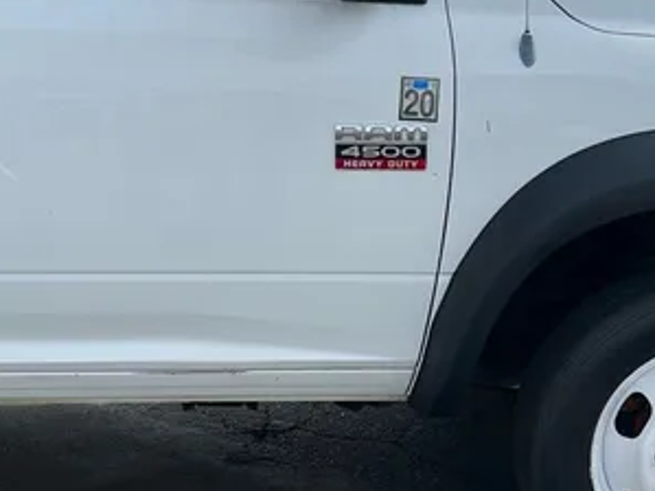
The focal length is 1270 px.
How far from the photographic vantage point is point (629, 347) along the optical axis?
3.12 meters

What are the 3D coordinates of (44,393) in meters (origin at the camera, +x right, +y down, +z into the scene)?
(-0.70, 0.36, 3.19)

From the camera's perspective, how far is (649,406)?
10.5ft

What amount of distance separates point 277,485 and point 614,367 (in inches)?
58.8

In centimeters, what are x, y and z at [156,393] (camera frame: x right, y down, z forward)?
(-42, 36, 321)

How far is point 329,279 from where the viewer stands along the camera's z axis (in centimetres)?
310

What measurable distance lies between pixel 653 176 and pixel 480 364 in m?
0.74

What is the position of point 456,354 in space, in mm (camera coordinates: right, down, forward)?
(317, 264, 3144)

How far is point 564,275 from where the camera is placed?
3384 mm

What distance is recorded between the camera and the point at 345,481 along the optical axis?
4.29 m

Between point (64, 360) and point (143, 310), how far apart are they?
0.23m

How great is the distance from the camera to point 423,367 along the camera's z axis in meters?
3.20

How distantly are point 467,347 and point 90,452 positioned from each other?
1.86 m

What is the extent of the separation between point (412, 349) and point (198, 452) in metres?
1.57

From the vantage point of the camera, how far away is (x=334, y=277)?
10.2ft

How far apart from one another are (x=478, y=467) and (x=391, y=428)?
0.47 m

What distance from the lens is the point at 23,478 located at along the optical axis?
4.27m

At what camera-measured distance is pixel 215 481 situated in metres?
4.28
